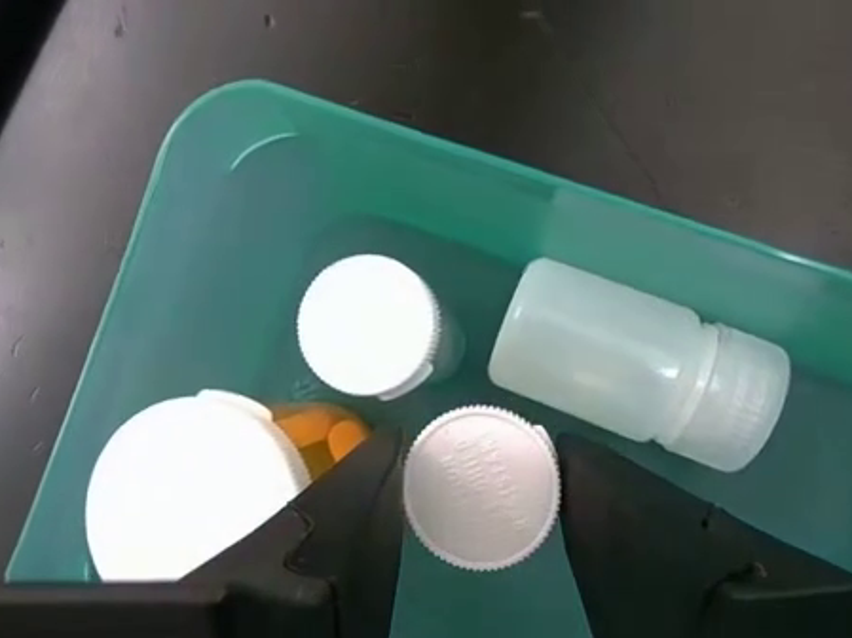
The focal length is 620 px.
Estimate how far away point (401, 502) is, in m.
0.09
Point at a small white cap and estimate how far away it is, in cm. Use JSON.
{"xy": [482, 475], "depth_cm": 9.9}
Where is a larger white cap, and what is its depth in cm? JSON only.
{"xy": [369, 310], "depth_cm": 11.0}
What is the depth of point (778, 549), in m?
0.06
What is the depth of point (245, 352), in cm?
17.1
